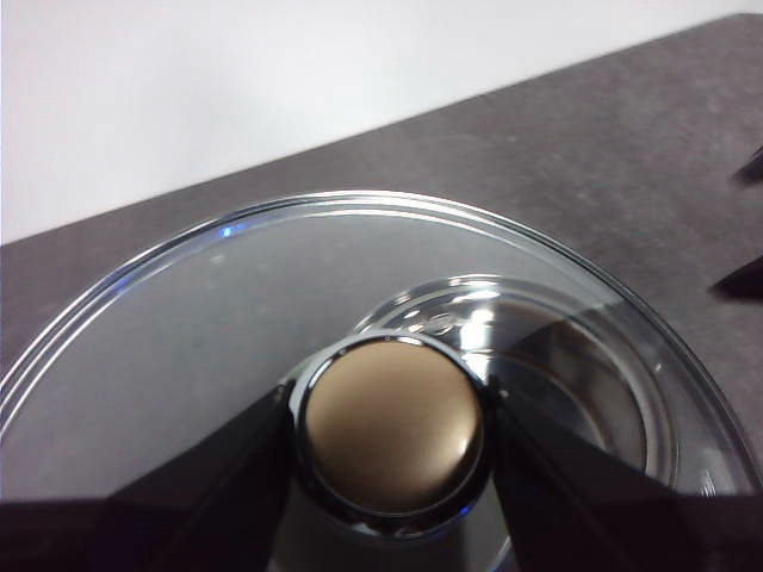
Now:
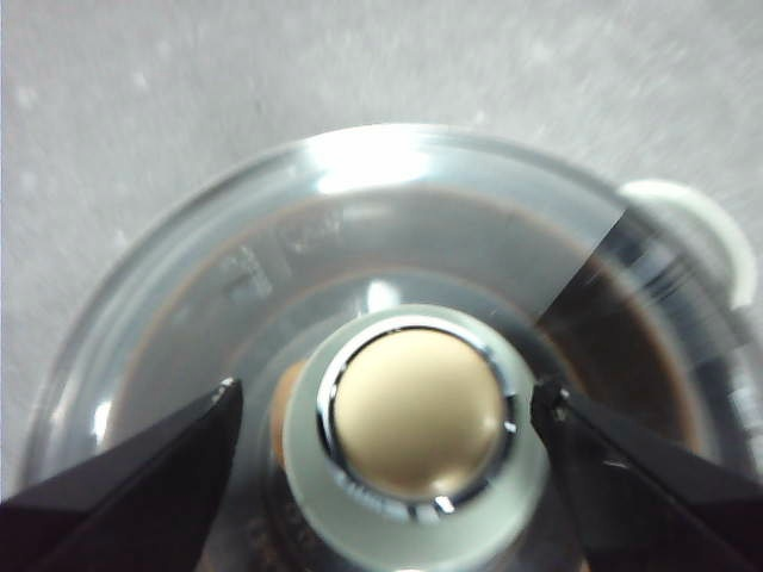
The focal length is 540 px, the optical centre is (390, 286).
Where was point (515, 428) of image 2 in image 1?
moved
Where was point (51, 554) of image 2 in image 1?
on the gripper
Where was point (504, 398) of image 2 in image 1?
moved
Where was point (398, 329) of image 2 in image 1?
moved
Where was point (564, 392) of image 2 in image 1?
on the gripper
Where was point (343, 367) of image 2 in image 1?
moved
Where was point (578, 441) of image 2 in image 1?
on the gripper
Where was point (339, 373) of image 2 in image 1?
moved
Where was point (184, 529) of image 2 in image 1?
on the gripper
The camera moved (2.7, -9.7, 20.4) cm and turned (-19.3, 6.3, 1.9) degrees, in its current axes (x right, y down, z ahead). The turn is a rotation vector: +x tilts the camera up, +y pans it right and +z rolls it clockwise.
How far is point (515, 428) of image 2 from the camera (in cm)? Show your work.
In image 1: it moved, so can't triangulate
Depth by eye ≈ 13.3 cm
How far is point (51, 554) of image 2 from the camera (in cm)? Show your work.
In image 1: it moves with the camera, so can't triangulate
Depth by eye ≈ 6.7 cm
